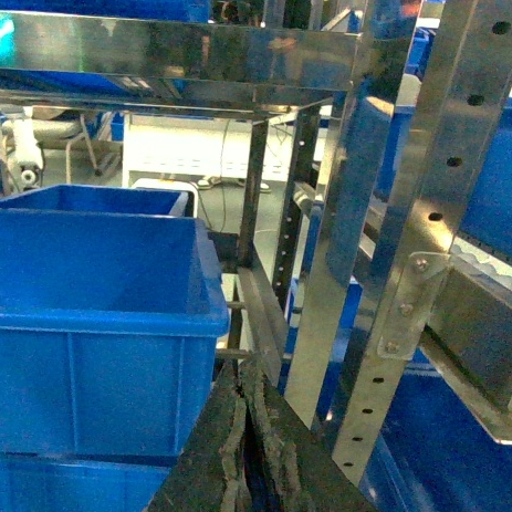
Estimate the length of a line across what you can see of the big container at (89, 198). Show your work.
True size: about 36.4 cm
Edges: (17, 195), (186, 203)
Apparent size = sqrt((186 - 17)^2 + (203 - 195)^2) = 169 px
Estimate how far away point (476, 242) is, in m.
0.580
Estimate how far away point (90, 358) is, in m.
0.387
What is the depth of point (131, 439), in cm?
43.0
